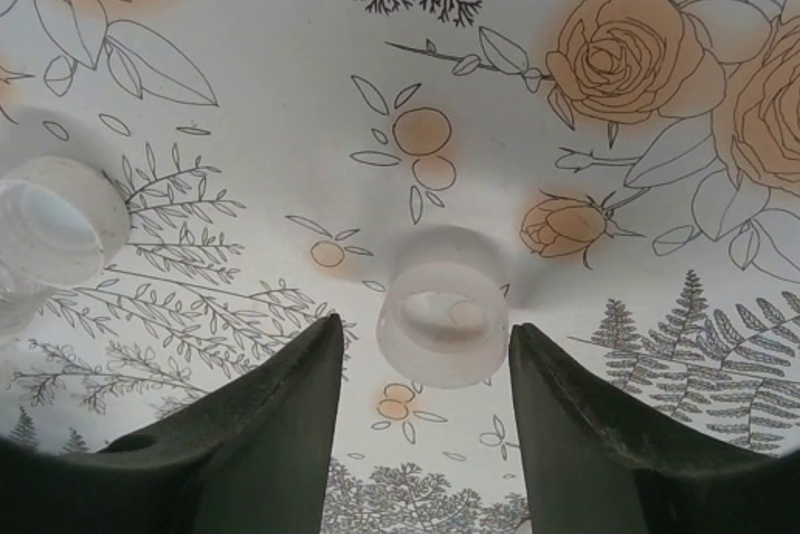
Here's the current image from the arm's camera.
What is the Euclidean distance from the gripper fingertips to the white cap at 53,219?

approximately 9.5 centimetres

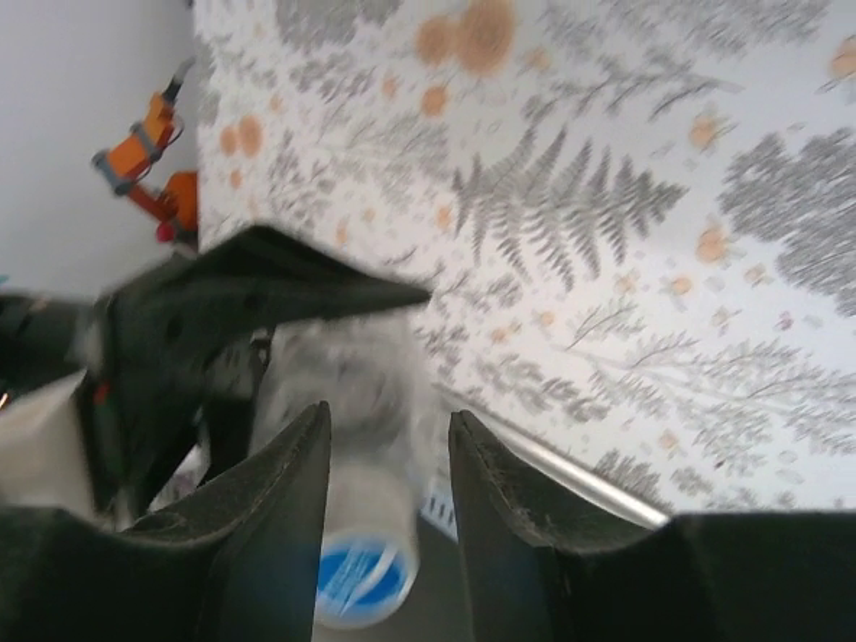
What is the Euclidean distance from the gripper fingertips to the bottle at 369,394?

approximately 3.2 centimetres

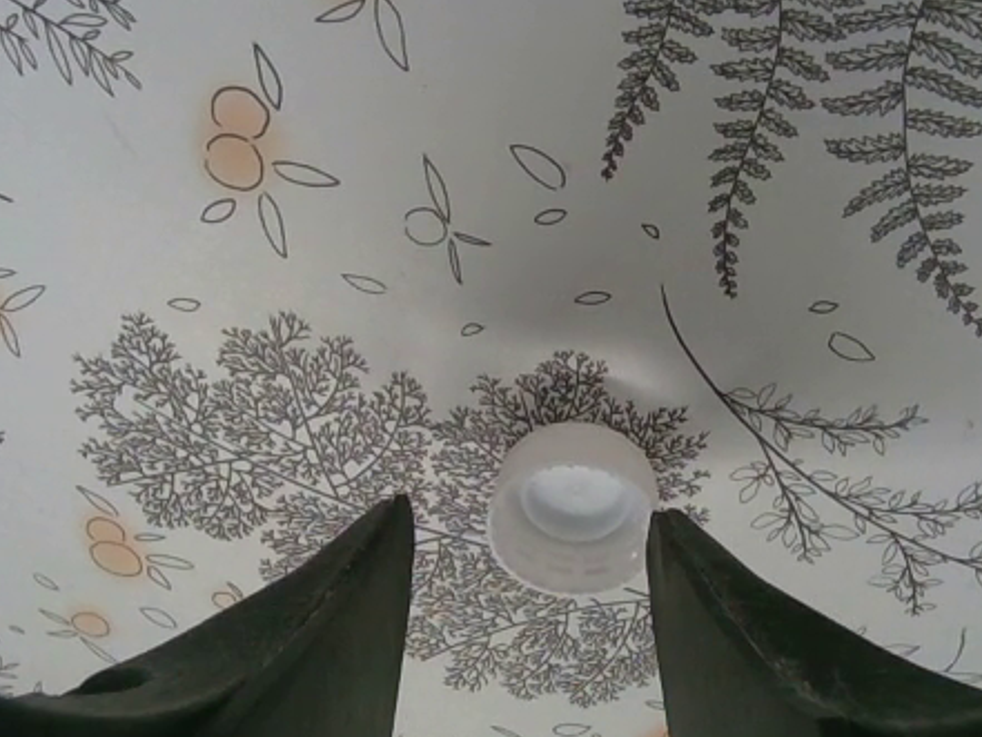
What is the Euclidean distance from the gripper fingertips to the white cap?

approximately 1.4 centimetres

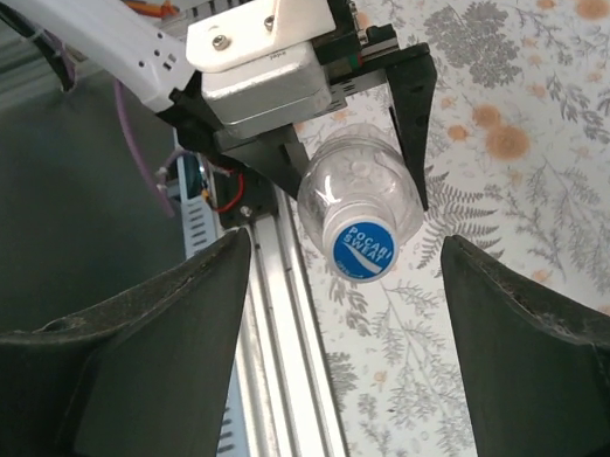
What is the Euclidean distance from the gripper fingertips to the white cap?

approximately 3.0 centimetres

